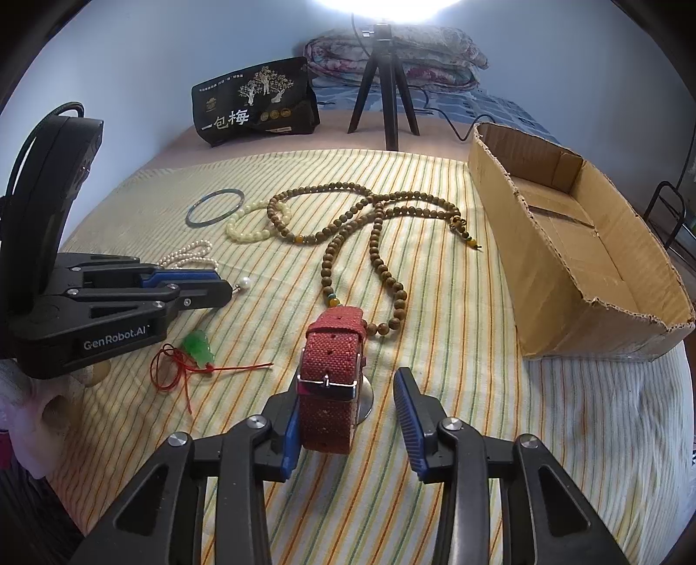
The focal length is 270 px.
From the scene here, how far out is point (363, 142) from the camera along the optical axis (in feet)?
1.129

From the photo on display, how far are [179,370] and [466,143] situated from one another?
0.473 meters

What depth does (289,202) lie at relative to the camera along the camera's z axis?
24.0 cm

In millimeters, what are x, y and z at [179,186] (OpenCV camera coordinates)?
(-244, -166, 301)

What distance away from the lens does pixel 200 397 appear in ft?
0.426

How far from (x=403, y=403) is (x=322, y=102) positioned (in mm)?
760

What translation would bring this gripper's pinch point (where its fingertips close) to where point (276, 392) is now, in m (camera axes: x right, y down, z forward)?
(-0.040, 0.011, 0.004)

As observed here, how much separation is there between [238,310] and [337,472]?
11.6 centimetres

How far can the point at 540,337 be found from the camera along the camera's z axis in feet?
0.377

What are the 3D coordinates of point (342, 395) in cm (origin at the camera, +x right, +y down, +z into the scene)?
(-0.2, 3.0, 8.3)

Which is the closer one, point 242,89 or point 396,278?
point 396,278

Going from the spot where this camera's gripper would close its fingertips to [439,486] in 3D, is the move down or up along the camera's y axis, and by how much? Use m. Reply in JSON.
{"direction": "down", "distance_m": 0.050}

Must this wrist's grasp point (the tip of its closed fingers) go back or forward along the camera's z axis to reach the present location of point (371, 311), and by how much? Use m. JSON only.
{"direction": "forward", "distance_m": 0.030}

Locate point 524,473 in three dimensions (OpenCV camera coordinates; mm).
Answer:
(48, 47, 50)

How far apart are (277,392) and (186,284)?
0.276ft

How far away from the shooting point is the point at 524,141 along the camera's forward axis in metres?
0.224

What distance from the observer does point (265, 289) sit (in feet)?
0.573

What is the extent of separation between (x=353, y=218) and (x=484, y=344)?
0.143 m

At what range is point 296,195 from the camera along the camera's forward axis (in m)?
0.248

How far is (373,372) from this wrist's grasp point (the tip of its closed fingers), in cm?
1.3

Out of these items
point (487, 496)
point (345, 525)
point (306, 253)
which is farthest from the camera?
point (306, 253)

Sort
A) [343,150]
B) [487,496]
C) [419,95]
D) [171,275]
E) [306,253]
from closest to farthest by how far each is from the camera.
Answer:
1. [487,496]
2. [171,275]
3. [306,253]
4. [343,150]
5. [419,95]

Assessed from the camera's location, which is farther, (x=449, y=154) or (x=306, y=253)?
(x=449, y=154)

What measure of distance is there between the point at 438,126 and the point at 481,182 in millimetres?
298

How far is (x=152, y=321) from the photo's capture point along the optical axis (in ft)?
0.324

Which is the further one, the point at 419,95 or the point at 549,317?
the point at 419,95

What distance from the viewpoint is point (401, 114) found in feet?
1.473
